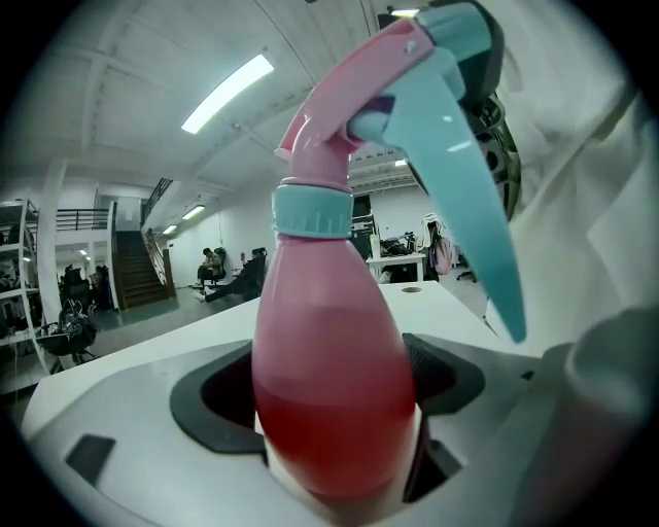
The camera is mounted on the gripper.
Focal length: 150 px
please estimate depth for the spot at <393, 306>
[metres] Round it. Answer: Looks like 0.39 m.
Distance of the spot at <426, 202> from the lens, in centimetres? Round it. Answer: It's roughly 400 cm from the lens.
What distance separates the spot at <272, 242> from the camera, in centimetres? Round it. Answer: 324 cm, roughly.
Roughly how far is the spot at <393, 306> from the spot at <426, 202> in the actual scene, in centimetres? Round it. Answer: Somewhere around 484 cm.
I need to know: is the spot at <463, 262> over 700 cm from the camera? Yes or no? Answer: no
